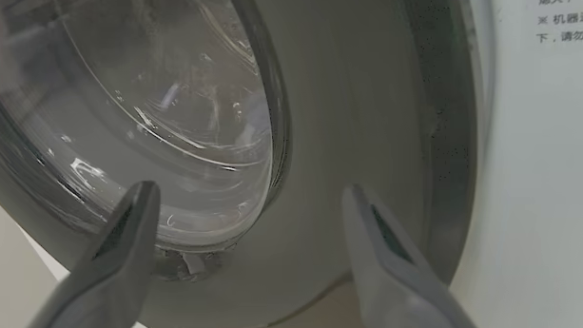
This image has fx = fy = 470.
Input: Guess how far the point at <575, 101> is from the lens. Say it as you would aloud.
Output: sixteen centimetres
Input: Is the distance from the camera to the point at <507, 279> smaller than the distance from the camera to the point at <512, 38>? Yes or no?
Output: no
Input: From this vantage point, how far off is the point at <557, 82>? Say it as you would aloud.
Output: sixteen centimetres
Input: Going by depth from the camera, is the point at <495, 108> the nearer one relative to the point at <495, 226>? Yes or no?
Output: yes
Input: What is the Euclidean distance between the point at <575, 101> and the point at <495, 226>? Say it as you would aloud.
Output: six centimetres
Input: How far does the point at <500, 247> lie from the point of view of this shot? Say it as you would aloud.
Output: twenty-one centimetres
